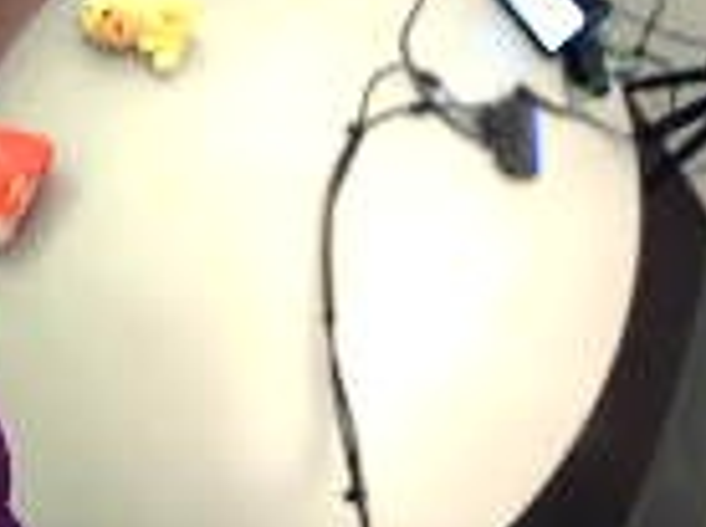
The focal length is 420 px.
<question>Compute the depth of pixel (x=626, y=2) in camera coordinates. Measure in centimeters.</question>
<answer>about 136.6 cm</answer>
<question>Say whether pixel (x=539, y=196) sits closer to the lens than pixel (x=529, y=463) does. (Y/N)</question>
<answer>N</answer>
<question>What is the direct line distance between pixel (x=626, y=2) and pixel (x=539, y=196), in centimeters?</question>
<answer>about 179.7 cm</answer>
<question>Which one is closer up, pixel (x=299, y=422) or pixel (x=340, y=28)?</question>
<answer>pixel (x=299, y=422)</answer>
